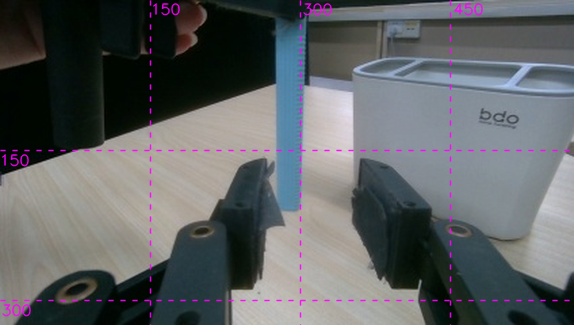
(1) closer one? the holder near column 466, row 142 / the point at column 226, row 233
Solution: the point at column 226, row 233
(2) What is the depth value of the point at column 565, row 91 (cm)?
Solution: 15.6 centimeters
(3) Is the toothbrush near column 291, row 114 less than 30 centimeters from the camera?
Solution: yes
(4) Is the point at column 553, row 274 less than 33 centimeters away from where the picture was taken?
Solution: yes
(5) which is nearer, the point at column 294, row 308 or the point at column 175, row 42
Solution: the point at column 175, row 42
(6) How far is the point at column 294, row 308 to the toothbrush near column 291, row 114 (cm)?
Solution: 12.4 centimeters
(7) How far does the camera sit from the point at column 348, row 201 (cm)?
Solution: 27.2 centimeters
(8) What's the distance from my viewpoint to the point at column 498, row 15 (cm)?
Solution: 111.8 centimeters
